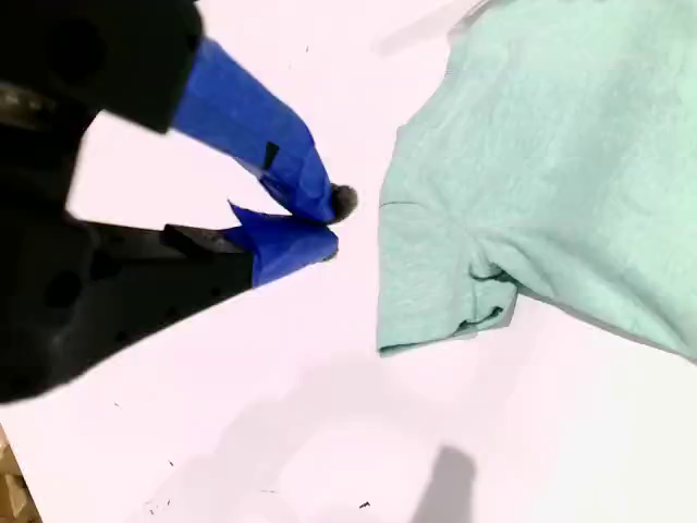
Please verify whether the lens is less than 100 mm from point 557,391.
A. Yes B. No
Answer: B.
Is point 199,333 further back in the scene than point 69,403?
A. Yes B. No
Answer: B.
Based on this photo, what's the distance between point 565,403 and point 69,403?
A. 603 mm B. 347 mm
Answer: B.
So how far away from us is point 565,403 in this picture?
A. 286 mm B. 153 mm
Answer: B.
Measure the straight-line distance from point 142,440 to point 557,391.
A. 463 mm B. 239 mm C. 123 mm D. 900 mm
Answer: B.
